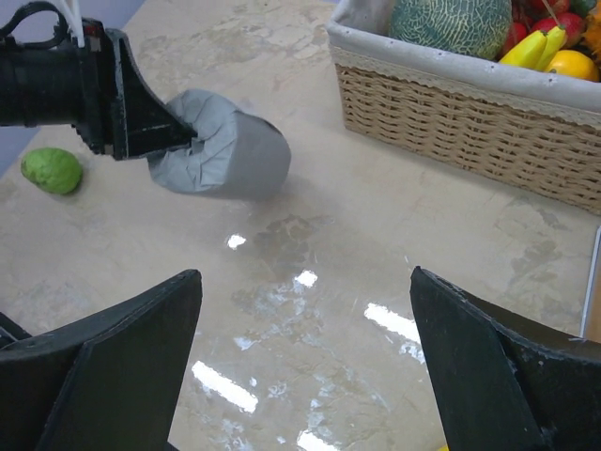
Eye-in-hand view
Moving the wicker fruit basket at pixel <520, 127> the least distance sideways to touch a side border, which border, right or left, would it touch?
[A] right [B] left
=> A
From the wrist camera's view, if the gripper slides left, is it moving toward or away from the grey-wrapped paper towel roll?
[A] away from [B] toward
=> B
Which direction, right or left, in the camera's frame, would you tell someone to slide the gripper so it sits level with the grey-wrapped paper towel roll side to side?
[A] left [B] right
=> A
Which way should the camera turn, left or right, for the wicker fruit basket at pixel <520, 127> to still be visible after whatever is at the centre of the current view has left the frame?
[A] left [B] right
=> B
